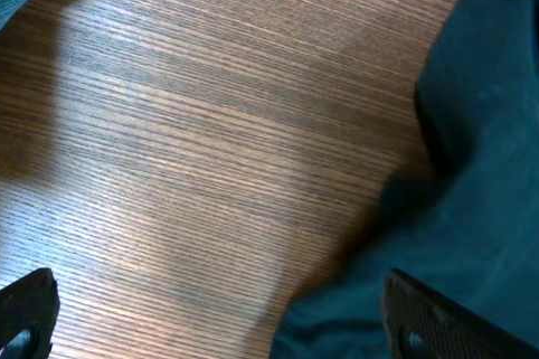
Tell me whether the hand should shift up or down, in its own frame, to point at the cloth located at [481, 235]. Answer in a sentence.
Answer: To aim directly at the cloth located at [481, 235], the end effector must shift, in its own frame, down.
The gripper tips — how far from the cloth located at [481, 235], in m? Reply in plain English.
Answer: Straight-line range from the fingertips to the cloth located at [481, 235]: 0.147 meters.
